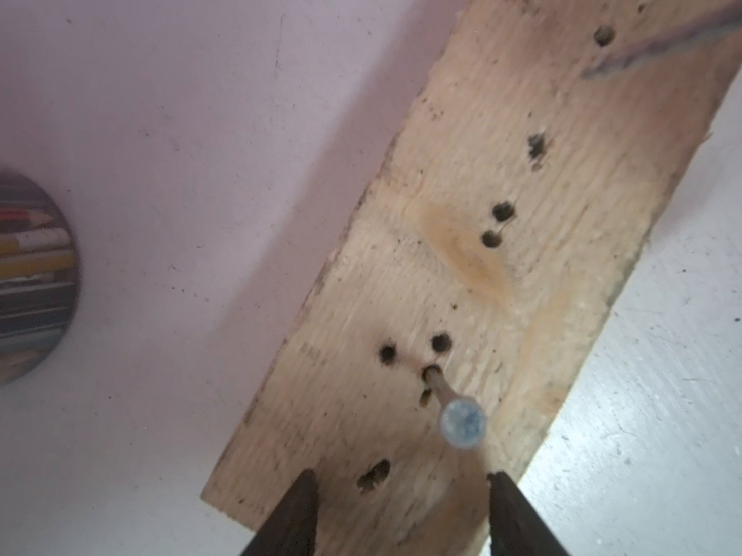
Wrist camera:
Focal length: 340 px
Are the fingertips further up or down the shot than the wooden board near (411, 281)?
Down.
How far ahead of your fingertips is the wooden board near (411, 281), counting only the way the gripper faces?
Approx. 1.1 in.
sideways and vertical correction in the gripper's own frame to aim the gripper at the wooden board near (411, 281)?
Right 0.1 in, up 1.9 in.
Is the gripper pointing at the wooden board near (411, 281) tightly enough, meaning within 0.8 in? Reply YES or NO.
NO
